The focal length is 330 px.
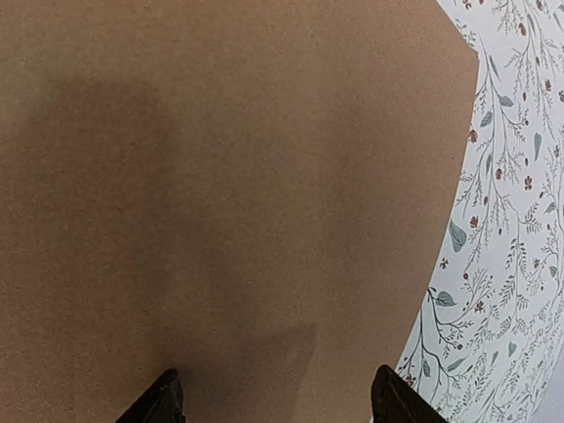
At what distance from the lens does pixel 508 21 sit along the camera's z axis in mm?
255

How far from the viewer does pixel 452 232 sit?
0.872ft

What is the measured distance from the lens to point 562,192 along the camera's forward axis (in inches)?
12.68

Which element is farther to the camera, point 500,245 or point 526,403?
point 526,403

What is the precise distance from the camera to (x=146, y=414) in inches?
2.54

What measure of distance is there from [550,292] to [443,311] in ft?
0.769

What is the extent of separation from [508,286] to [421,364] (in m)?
0.137

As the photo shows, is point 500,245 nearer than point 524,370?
Yes

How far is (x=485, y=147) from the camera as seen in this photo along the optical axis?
26.4 cm

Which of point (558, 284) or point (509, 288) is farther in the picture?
point (558, 284)

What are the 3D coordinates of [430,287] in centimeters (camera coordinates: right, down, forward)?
(13.1, 6.7, 26.9)

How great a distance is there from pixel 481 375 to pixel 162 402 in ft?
1.337

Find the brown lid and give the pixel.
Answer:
(203, 177)

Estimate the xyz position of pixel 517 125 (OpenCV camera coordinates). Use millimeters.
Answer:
(241, -88, 275)

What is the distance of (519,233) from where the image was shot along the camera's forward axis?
0.985 feet

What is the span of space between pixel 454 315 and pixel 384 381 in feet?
0.826

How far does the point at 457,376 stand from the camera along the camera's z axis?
1.020 feet

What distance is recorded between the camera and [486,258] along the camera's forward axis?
0.287m
